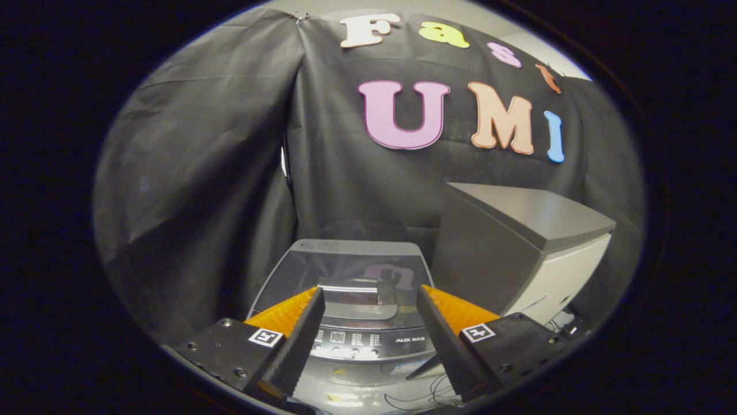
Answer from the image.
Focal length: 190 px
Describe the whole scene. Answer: A wide, round fisheye view shows a two-fingered gripper with orange and black parts in front of a dark machine with a control panel. A grey and white box-shaped object stands to the right. Behind them hangs a black cloth with colourful letters on it.
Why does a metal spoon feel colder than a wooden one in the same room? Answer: Metal conducts heat away from your hand faster than wood does.
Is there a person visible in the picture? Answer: No, nobody is visible.
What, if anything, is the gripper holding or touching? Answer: Possibly the silver and dark handle-like part between its fingers; contact isn't clear.
Which object has the greater depth, the surface at <416, 268> or the surface at <325, 171>? Tell me briefly. Answer: The surface at <325, 171>, I'd say.
What's the straight distance from the surface at <416, 268> over to the small square black-and-white marker at <265, 336>? Tell me briefly. Answer: Roughly 414 mm.
Estimate depth: the point at <357, 346>. Tell me briefly. Answer: It's 233 mm away.
In terms of distance from the camera, does the black cloth wall at <219, 173> exceed the small square black-and-white marker at <265, 336>? True or false? Answer: true
